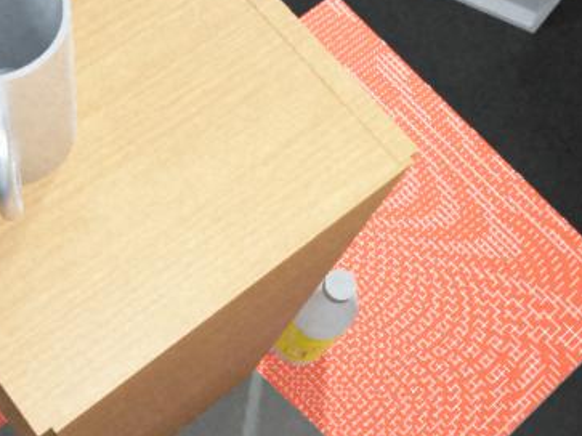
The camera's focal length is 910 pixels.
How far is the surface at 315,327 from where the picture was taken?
89.6 centimetres

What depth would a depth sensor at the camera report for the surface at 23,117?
38.4 centimetres

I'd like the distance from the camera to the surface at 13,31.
43.2 centimetres

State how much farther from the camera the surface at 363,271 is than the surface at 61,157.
63.6 centimetres

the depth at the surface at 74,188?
45.2 centimetres

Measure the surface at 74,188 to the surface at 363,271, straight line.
66.7 centimetres

